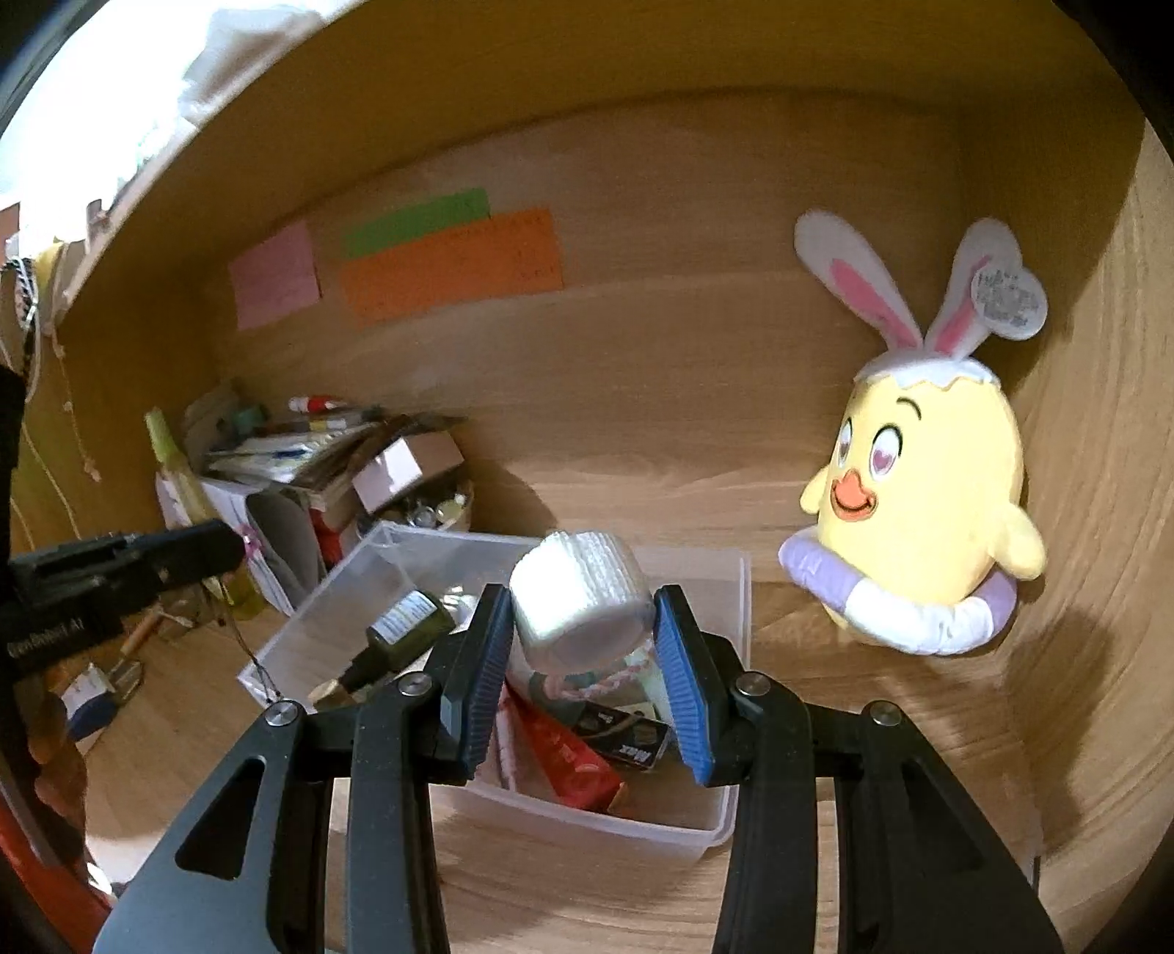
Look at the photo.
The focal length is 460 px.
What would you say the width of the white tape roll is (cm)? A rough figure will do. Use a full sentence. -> The width of the white tape roll is 3 centimetres.
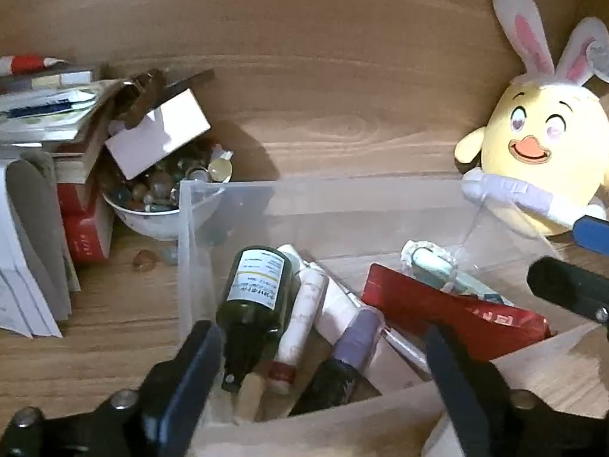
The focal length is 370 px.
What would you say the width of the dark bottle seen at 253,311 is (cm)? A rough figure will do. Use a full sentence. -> The width of the dark bottle seen at 253,311 is 4 centimetres.
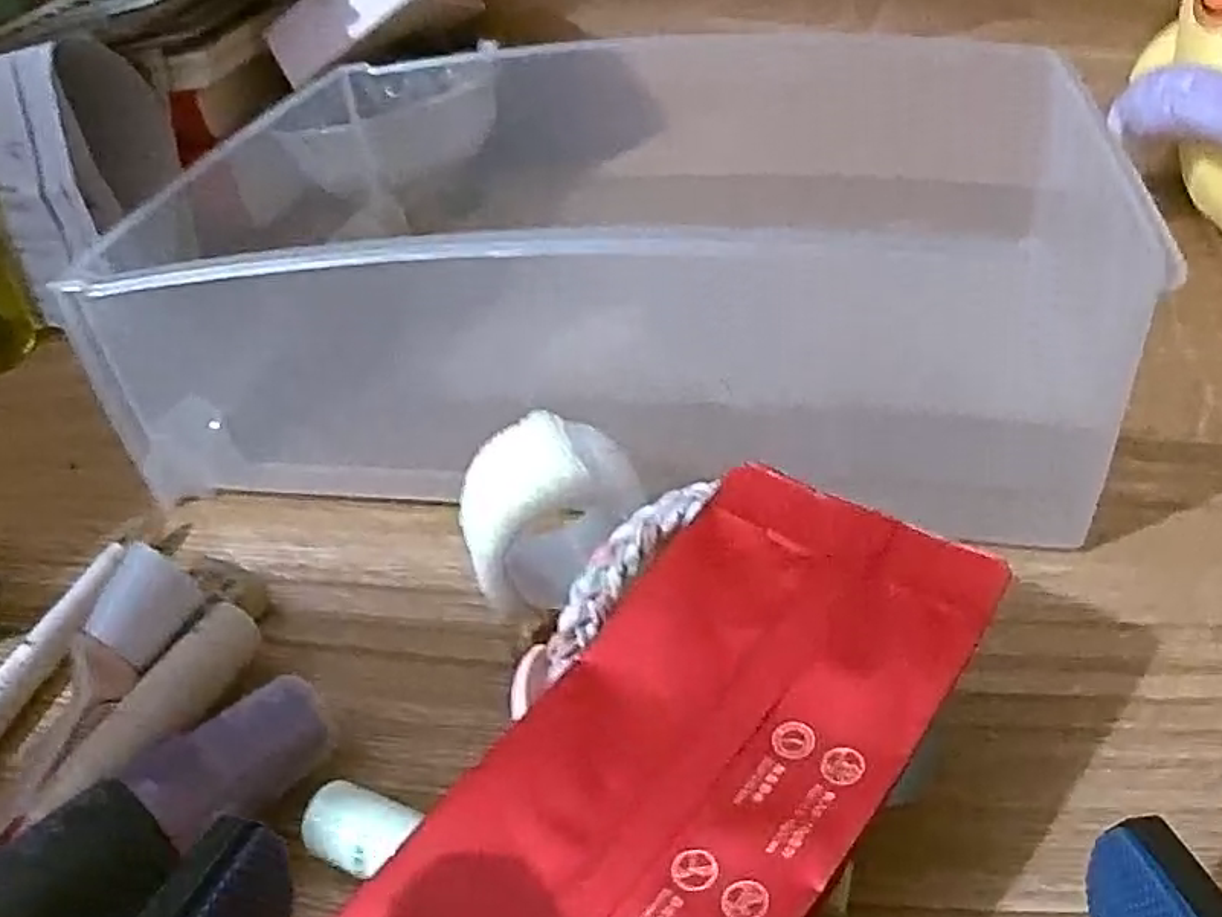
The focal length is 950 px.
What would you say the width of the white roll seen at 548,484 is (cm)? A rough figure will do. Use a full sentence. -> The width of the white roll seen at 548,484 is 4 centimetres.
